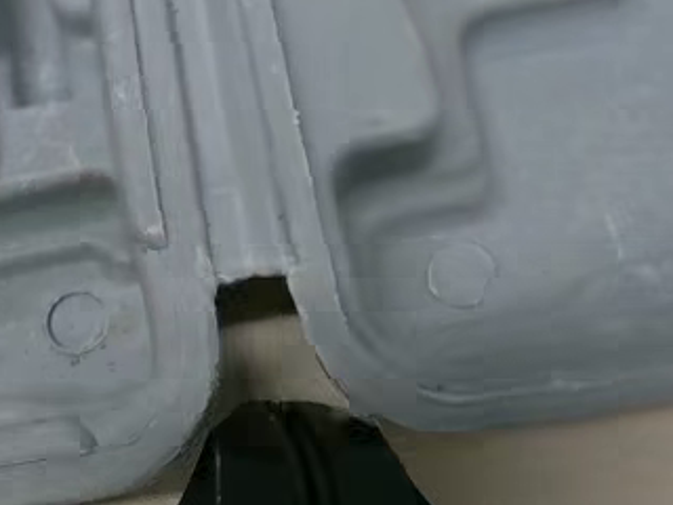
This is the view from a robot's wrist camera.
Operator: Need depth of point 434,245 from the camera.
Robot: 9.4 cm
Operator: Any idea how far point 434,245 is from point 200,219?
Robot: 2.6 cm
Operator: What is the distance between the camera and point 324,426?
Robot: 8.4 cm
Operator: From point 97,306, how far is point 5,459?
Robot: 2.0 cm
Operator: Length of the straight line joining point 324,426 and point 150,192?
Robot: 3.2 cm
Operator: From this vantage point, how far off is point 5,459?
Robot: 7.8 cm
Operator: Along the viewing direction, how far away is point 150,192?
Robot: 9.0 cm
